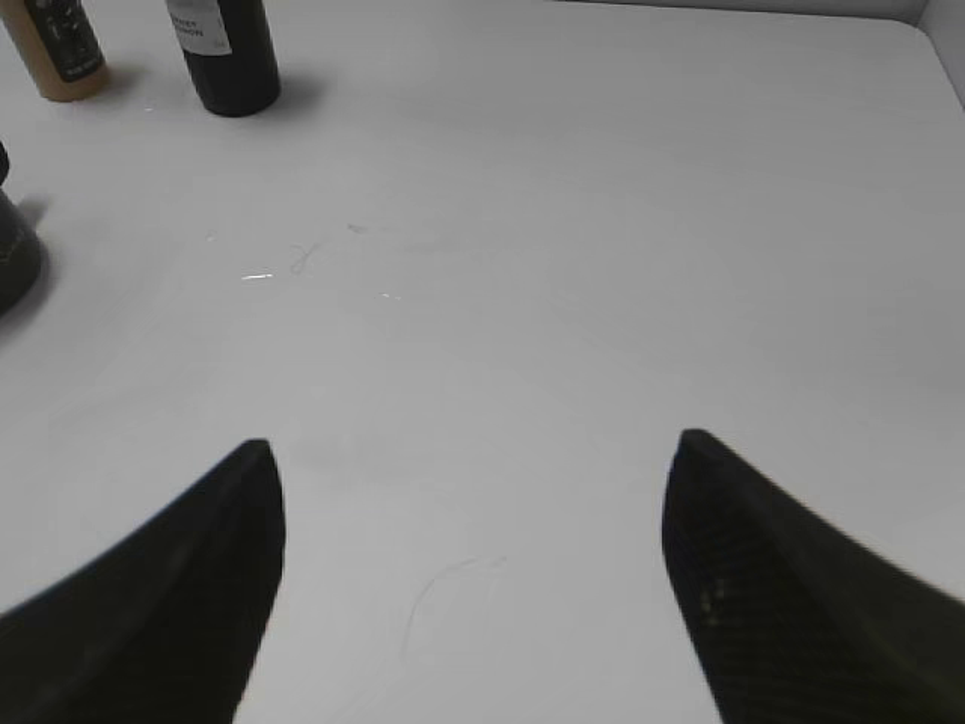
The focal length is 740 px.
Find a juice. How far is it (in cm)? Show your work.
Location: (55, 55)
Edge pixels: (21, 59), (92, 29)
Size in the image = √((92 − 21)² + (59 − 29)²) = 77 px
Real size ≈ 5.2 cm
Distance = focal length × real size ÷ size in the image = 740 × 5.2 ÷ 77 = 50.0 cm
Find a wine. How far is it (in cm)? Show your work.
Location: (228, 61)
Edge pixels: (185, 63), (272, 43)
Size in the image = √((272 − 185)² + (63 − 43)²) = 89 px
Real size ≈ 5.9 cm
Distance = focal length × real size ÷ size in the image = 740 × 5.9 ÷ 89 = 49.1 cm
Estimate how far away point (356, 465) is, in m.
0.35
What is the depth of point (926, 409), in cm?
37.1
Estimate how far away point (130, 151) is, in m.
0.50
